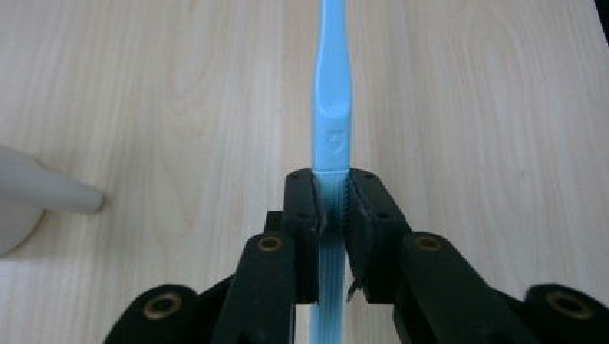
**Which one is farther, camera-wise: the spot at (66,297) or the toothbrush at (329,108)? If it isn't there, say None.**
The spot at (66,297)

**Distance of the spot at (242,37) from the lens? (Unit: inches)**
8.3 inches

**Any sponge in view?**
No

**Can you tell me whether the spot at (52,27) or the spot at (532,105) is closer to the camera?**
The spot at (532,105)

